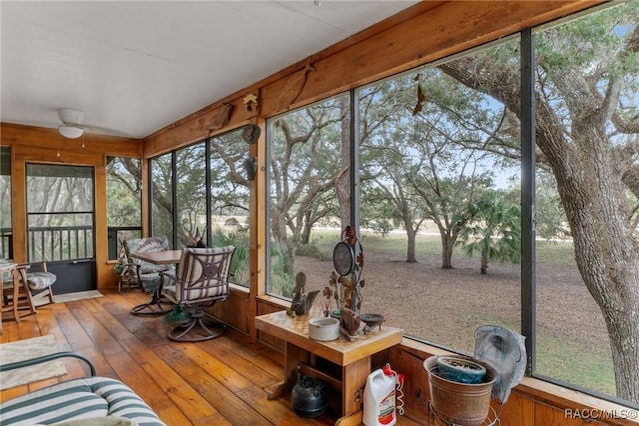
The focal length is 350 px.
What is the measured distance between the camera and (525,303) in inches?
70.4

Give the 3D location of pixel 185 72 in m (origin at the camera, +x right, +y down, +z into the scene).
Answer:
(-1.21, -1.26, 3.14)

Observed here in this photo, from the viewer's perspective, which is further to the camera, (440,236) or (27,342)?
(27,342)

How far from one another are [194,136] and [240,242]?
60.1 inches

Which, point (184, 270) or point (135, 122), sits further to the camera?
point (135, 122)

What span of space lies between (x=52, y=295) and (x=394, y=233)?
16.7 ft

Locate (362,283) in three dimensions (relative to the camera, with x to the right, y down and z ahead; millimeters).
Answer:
(283, 459, 2271)

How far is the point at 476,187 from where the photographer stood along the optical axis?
8.02 feet

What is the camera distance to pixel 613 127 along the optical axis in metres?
1.89

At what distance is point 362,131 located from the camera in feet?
10.6

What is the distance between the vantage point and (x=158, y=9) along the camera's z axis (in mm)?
2125

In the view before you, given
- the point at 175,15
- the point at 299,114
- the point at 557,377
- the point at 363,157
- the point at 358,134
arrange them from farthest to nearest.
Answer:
the point at 299,114
the point at 363,157
the point at 358,134
the point at 175,15
the point at 557,377

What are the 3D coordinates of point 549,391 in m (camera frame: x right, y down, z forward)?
(1.08, 0.84, 1.63)

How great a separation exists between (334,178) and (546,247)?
2.35 metres

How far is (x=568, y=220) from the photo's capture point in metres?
1.97

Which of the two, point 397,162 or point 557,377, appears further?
point 397,162

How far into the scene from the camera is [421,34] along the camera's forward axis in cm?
213

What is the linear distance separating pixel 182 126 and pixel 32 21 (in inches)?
103

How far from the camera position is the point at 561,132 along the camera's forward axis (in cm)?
207

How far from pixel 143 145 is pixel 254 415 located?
5384mm

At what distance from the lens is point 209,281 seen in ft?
11.6

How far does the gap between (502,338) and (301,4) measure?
7.01 feet

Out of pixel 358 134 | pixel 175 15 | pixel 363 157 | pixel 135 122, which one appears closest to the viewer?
pixel 175 15
